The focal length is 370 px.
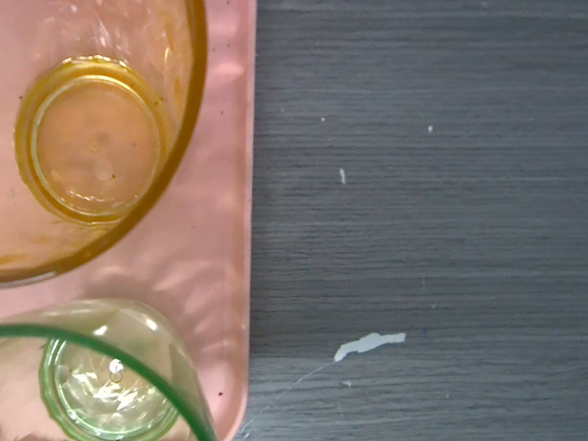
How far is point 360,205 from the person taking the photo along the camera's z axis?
17.7 centimetres

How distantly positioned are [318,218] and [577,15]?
5.37 inches

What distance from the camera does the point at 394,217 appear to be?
181 millimetres

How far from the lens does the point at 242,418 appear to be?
148 mm

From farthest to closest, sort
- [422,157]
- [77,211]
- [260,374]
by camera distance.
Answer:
1. [422,157]
2. [260,374]
3. [77,211]

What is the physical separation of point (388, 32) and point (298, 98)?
0.151 ft

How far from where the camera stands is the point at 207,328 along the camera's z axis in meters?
0.155

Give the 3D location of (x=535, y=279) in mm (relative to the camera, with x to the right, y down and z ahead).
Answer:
(105, 27, 198)

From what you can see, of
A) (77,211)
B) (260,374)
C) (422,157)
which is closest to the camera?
(77,211)

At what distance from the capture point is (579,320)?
0.666 feet

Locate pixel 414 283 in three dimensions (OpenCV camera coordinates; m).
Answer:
(0.051, 0.028, 0.183)

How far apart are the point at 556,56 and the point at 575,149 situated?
0.039 meters

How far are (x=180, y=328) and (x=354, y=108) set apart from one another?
0.117m

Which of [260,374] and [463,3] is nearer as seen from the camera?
[260,374]

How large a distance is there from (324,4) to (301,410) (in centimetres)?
16.6

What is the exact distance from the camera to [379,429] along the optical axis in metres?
0.178

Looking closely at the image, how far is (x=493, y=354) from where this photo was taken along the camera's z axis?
0.192 meters

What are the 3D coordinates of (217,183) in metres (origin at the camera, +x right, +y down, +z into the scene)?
(-0.034, -0.014, 0.157)

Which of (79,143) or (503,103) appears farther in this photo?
(503,103)

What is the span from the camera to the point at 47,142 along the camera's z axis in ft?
0.451

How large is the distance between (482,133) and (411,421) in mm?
126

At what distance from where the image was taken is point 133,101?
148 mm

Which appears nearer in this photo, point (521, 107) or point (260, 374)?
point (260, 374)
